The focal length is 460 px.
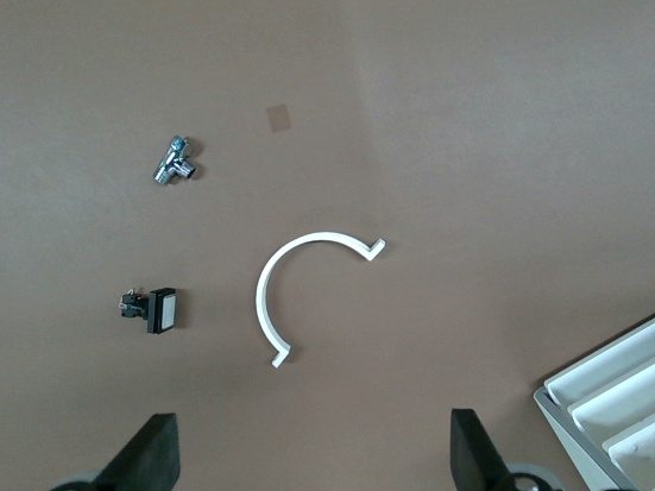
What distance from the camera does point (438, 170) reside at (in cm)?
54.5

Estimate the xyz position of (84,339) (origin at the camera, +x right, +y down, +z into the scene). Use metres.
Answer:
(-0.302, 0.117, 0.582)

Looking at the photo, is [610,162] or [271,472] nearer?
[610,162]

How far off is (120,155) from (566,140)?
53.3 centimetres

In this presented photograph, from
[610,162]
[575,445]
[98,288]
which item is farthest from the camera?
[98,288]

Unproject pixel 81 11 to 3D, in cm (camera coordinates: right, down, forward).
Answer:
(-28.6, -27.3, 54.5)

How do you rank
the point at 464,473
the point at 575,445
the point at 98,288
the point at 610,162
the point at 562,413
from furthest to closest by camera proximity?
the point at 98,288 → the point at 610,162 → the point at 562,413 → the point at 575,445 → the point at 464,473

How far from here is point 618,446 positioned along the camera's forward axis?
41.6 cm

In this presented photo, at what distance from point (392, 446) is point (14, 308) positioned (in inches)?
19.80

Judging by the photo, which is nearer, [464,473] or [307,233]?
[464,473]

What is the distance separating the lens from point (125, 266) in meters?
0.572

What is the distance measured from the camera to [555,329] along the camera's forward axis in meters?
0.557

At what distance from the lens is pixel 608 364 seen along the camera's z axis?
0.541m

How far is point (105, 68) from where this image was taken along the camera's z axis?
55.0cm

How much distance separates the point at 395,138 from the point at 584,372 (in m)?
0.365

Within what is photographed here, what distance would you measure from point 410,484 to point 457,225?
336 mm

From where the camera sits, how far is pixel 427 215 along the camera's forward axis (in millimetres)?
551

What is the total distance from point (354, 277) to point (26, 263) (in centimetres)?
40.3

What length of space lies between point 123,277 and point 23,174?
0.171 meters

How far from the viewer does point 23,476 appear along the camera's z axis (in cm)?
60.2

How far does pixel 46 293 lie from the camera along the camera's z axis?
1.899 feet

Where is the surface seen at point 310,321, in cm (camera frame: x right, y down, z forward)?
(-2.0, 9.4, 56.9)
